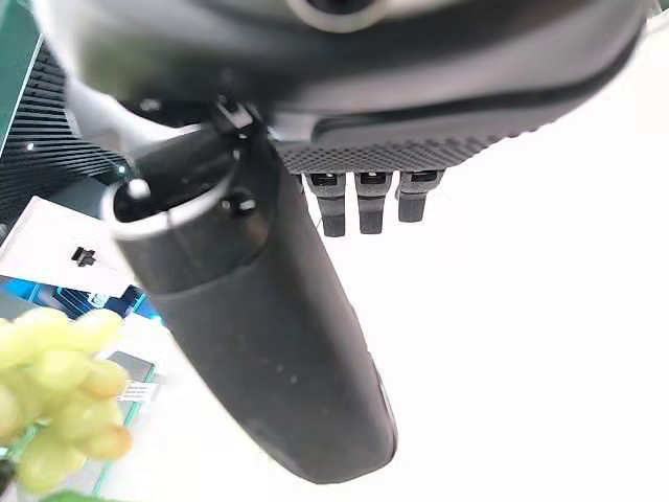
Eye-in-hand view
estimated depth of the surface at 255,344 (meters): 0.069
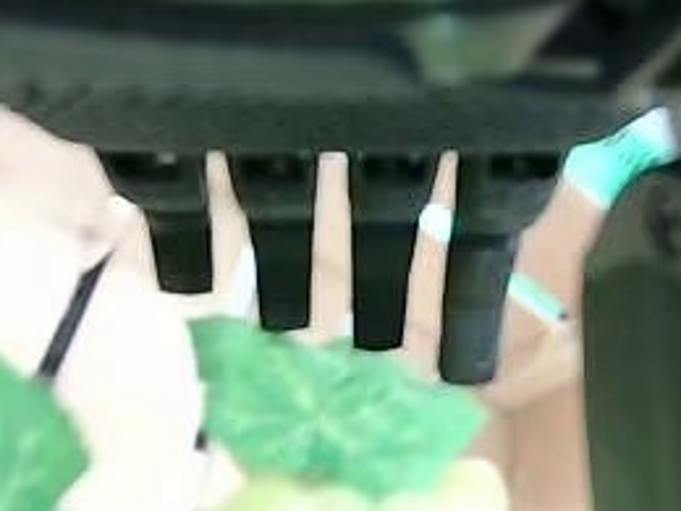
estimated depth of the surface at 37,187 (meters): 0.366
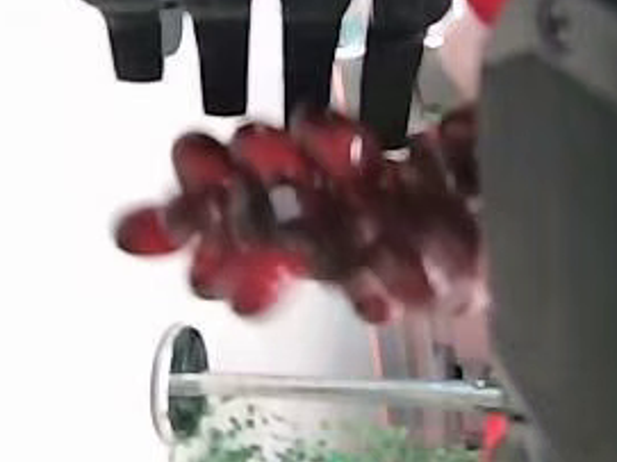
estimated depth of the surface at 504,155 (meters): 0.076
